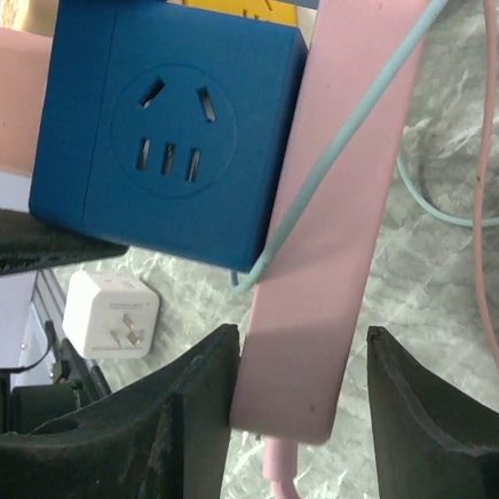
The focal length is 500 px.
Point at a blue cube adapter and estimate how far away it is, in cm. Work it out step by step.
Location: (172, 82)
Endpoints: (44, 102), (283, 153)
Span in the image = sqrt((283 - 44)^2 + (153 - 102)^2) = 244 px
Physical span ≈ 5.9 cm
Distance from the camera = focal length * physical span / span in the image = 500 * 5.9 / 244 = 12.1 cm
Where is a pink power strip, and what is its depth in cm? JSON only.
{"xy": [307, 302], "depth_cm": 12.5}
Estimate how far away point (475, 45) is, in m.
0.20
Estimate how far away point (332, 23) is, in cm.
11.7
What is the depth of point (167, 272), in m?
0.40
